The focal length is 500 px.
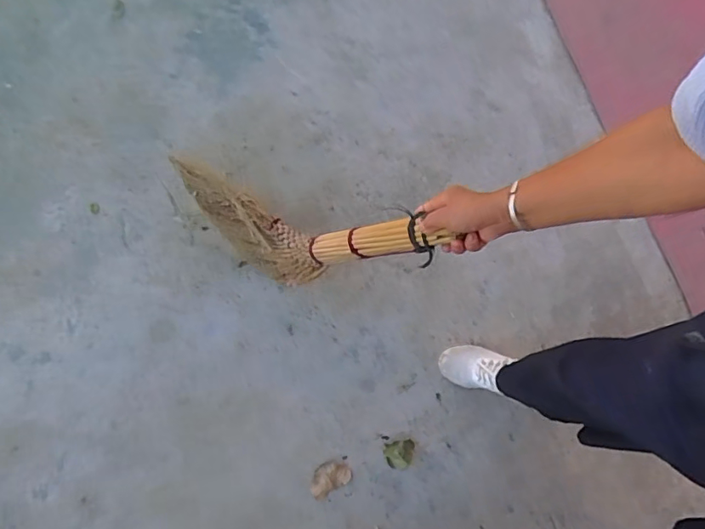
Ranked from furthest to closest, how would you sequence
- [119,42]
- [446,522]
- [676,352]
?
[119,42], [446,522], [676,352]

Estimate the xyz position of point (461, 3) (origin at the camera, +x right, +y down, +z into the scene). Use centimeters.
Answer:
(27.4, -65.5, 126.8)

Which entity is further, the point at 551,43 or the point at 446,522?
the point at 551,43

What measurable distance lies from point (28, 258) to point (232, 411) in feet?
1.98

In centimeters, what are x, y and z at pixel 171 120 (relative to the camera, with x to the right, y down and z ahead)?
(-43.9, -35.0, 122.3)

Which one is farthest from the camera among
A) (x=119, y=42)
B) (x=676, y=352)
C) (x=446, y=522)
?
(x=119, y=42)

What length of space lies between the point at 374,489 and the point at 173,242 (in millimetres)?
706

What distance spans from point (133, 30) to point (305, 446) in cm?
110.0

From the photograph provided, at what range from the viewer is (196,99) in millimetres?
1235

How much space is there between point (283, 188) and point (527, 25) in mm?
750

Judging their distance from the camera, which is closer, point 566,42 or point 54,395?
point 54,395

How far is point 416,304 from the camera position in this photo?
1139 millimetres

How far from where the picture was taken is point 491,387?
105.7cm

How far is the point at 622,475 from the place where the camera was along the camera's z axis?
109.7cm

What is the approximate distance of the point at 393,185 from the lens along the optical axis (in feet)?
3.94

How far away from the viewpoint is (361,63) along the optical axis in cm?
125.1

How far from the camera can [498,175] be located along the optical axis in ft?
3.98

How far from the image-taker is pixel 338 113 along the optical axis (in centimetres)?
122.6

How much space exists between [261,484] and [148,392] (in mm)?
318

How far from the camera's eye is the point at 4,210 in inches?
46.92

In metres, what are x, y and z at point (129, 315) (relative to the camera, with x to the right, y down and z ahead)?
(-0.502, 0.116, 1.135)

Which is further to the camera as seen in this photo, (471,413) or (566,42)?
(566,42)

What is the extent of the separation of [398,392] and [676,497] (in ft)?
2.07
